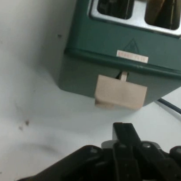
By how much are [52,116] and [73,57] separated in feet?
0.512

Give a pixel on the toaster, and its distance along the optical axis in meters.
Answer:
[132, 41], 0.256 meters

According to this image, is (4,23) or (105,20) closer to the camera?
(105,20)

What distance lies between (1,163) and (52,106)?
10.4cm

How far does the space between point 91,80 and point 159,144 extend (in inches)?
6.33

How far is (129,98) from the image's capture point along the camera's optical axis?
0.260 metres

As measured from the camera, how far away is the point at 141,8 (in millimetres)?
267

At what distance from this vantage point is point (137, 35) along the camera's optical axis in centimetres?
25.8

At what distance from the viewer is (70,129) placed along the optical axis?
38.7 cm

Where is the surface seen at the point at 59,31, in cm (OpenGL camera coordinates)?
(-4.9, 9.3, -42.1)

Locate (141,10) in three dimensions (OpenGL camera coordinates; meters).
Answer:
(0.050, 0.079, -0.266)

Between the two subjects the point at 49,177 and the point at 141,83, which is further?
the point at 141,83

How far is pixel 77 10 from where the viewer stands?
261mm

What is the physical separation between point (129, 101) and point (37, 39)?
8.46 inches

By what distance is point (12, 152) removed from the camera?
36.9 centimetres

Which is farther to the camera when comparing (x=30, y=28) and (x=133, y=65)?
(x=30, y=28)

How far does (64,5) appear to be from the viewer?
0.432m

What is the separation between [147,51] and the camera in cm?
25.6
